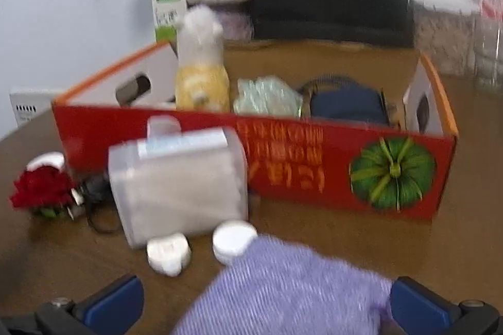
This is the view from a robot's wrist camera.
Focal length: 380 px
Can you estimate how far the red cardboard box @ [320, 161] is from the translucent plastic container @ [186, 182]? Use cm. 9.1 centimetres.
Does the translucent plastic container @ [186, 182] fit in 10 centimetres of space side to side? Yes.
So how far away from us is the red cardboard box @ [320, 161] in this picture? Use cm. 25.9 centimetres.
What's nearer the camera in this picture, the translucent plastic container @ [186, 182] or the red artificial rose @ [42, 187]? The translucent plastic container.
